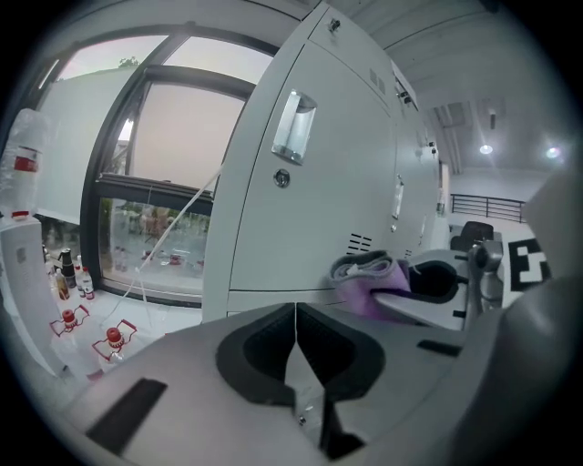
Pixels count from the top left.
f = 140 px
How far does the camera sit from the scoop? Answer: Scoop not visible
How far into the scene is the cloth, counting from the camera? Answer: Approx. 12.6 cm
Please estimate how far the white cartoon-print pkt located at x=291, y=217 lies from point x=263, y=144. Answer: White cartoon-print pkt not found
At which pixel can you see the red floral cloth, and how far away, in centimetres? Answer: Not in view
